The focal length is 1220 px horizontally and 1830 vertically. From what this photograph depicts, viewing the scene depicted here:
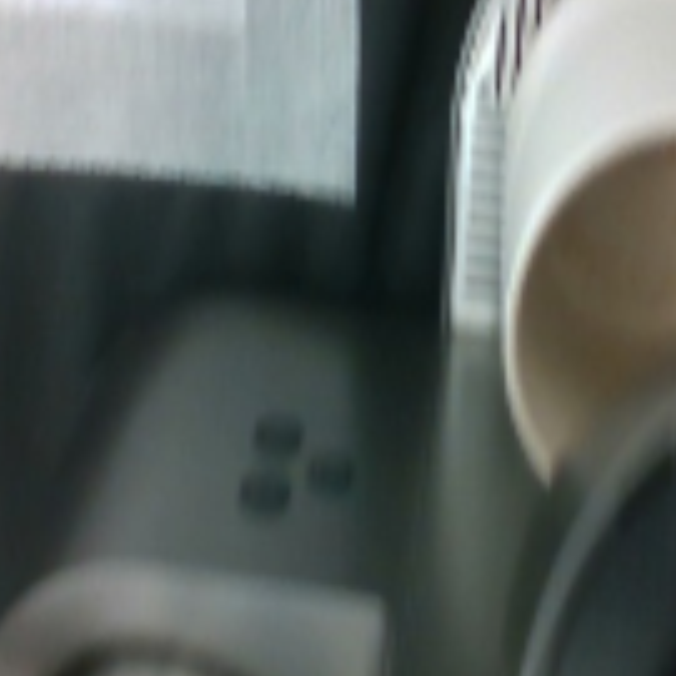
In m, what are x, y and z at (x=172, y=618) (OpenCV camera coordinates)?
(-0.049, 0.055, 0.366)

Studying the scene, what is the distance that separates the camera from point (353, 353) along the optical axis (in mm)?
437

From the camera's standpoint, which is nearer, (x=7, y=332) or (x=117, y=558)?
(x=117, y=558)

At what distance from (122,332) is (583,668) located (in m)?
0.308

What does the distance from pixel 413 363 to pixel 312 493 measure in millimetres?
64

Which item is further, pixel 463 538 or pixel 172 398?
pixel 172 398

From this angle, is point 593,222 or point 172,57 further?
point 172,57

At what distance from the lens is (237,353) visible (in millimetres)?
437

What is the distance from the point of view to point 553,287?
1.327ft

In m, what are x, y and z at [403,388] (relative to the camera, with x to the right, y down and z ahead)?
(0.023, 0.012, 0.423)

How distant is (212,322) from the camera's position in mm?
451

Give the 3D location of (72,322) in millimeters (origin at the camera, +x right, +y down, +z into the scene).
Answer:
(-105, -4, 496)

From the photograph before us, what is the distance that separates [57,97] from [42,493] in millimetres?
122

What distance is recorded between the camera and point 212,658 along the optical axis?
1.209 ft

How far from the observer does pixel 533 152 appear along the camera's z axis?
358mm

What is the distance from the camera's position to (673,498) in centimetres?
18.8

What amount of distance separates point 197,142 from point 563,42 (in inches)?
5.79

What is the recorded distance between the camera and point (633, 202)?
408mm

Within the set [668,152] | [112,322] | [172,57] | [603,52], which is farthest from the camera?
[112,322]

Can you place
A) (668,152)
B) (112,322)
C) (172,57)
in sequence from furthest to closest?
(112,322) > (172,57) > (668,152)

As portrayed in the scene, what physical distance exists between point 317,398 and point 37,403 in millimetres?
148

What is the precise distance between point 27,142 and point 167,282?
0.062m

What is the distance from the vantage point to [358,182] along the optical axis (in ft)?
1.483
